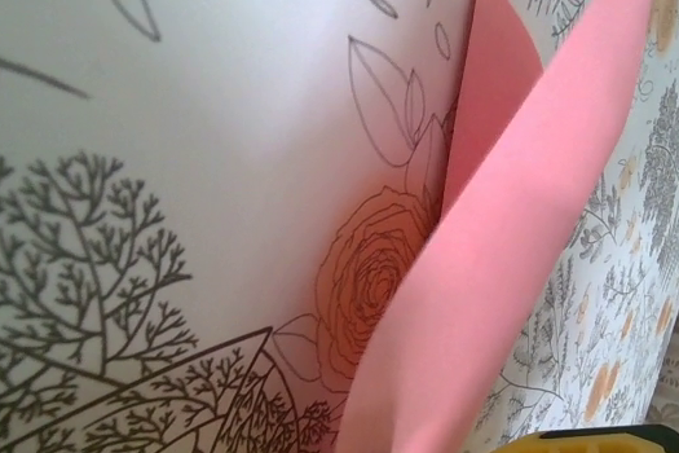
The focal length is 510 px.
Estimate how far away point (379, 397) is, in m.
0.09
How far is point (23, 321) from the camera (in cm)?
5.1
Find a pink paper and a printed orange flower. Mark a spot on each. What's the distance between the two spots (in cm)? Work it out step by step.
Pink paper: pixel (441, 343), depth ~ 10.5 cm
Printed orange flower: pixel (375, 249), depth ~ 9.5 cm
Difference across the image ~ 2.3 cm
Depth difference = 10.5 - 9.5 = 1.0 cm
Total distance = sqrt(difference across the image**2 + depth difference**2) = sqrt(2.3**2 + 1.0**2) = 2.5 cm
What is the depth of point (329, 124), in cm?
7.7
